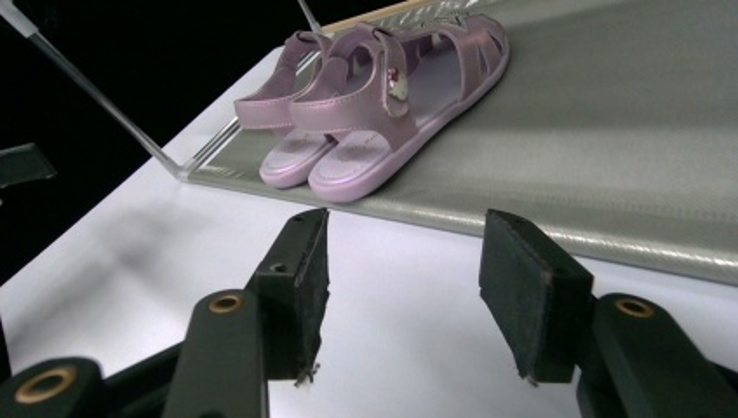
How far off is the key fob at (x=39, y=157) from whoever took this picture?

This image doesn't seem to have a key fob in it.

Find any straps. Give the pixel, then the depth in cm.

(x=348, y=96), 18.2 centimeters

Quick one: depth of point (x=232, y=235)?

27.7 centimeters

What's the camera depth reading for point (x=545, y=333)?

7.1 centimeters

